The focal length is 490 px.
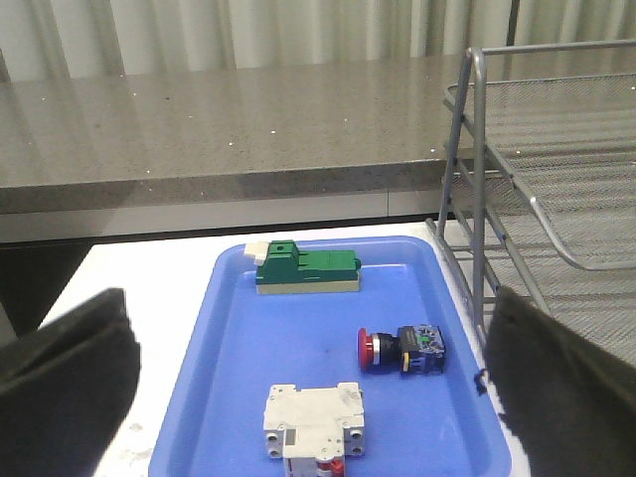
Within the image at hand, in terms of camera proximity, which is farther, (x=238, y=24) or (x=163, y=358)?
(x=238, y=24)

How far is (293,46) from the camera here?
3.933 feet

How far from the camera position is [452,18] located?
1.164 metres

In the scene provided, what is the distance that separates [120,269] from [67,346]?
0.592 metres

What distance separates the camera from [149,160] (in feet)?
2.288

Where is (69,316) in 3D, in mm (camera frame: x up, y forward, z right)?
(-16, 77, -39)

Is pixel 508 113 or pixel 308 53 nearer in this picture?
pixel 508 113

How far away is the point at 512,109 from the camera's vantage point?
1.924 ft

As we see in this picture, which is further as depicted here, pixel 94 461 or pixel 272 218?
pixel 272 218

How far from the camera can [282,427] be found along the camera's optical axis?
364mm

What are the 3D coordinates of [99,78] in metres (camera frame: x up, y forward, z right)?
(0.332, 1.178, -0.525)

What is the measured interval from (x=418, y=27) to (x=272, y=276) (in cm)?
85.5

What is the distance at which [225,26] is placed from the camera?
117.8 cm

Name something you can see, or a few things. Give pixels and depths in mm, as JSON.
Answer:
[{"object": "blue tray", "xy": [248, 368], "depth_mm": 463}, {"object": "green-and-white block", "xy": [307, 270], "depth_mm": 543}, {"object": "white block", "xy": [313, 422], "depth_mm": 366}, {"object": "button", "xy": [401, 349], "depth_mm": 435}]

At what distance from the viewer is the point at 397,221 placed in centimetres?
68.9

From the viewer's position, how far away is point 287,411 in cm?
37.5

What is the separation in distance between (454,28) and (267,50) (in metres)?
0.452

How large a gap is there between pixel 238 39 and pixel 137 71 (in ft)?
0.845
